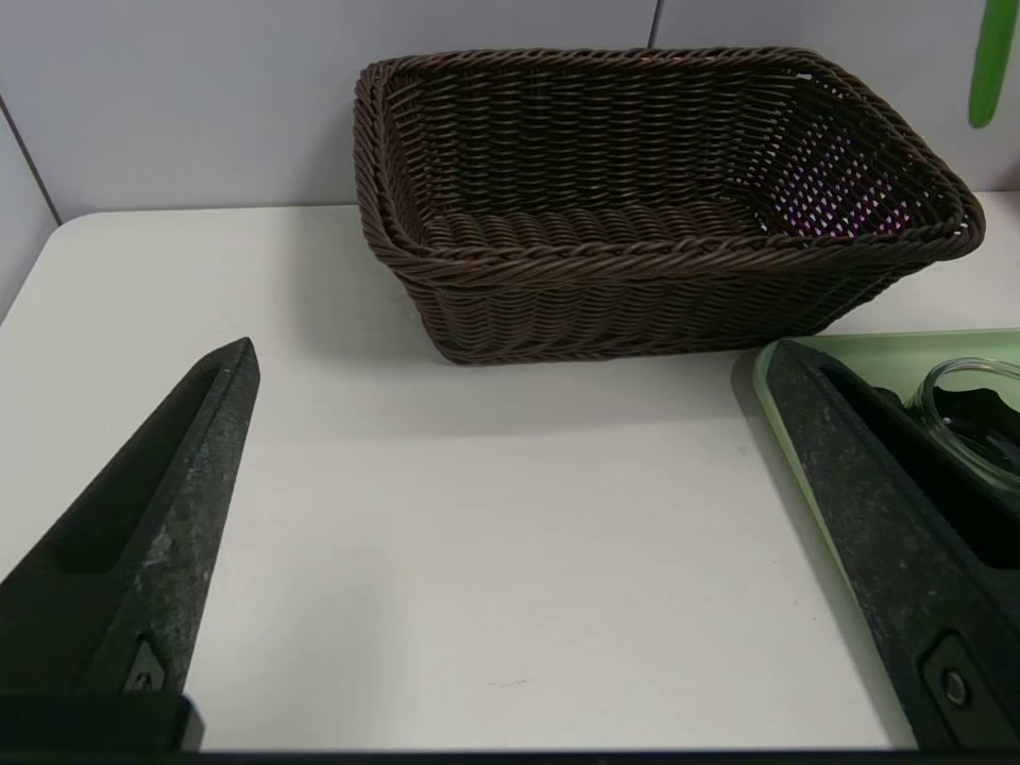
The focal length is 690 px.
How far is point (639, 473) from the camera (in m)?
0.34
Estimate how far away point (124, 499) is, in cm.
8.1
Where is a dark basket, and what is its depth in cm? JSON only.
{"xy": [659, 201], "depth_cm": 47.7}
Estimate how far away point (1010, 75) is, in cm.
45.1
